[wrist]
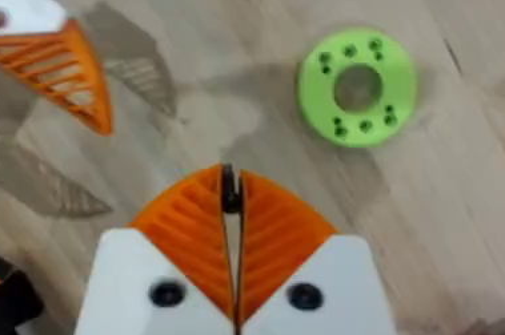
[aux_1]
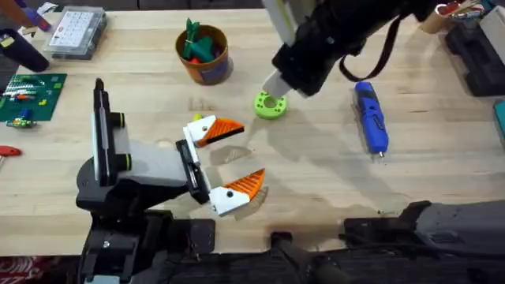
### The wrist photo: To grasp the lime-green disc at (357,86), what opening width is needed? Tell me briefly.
I'd estimate 8.7 cm.

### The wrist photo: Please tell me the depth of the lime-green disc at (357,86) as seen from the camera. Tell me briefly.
Depth: 38.4 cm.

